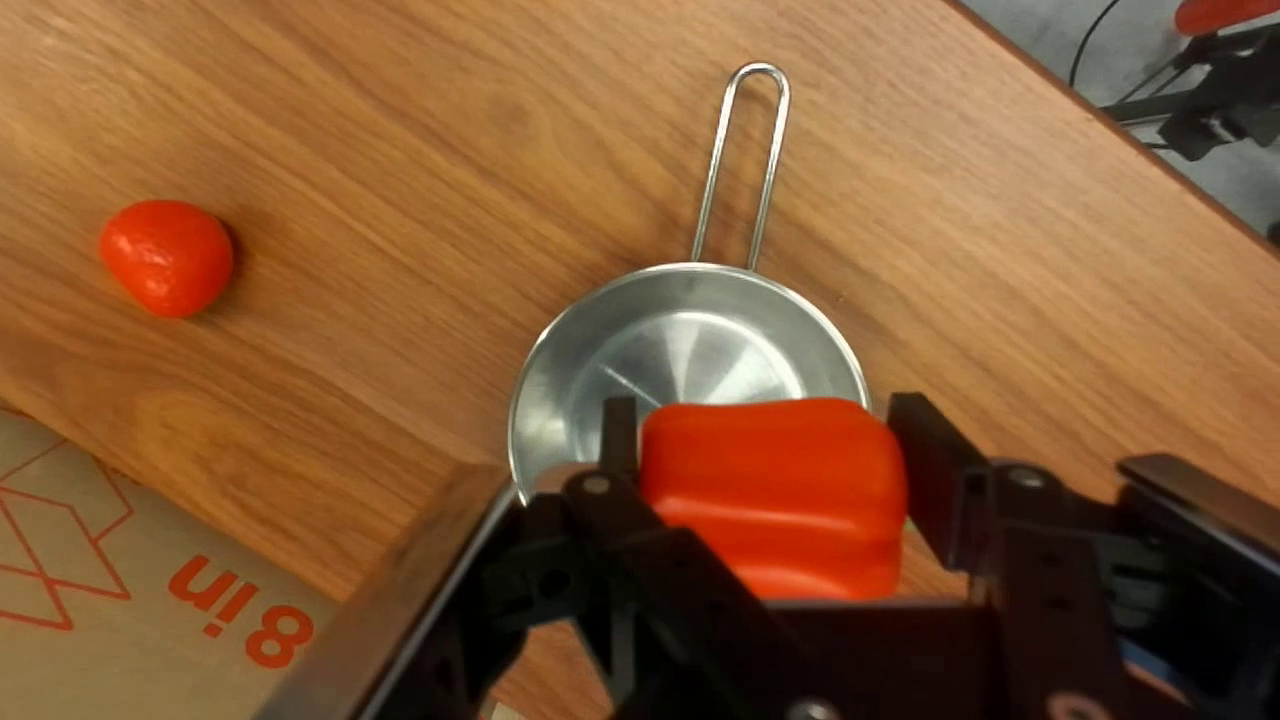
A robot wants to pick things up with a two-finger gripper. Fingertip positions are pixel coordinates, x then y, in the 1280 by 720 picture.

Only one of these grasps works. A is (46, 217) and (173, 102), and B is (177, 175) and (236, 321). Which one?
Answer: B

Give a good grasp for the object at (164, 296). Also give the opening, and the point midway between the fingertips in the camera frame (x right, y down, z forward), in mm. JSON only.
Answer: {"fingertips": [[168, 170], [215, 336]], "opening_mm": 64, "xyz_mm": [-170, -40, 280]}

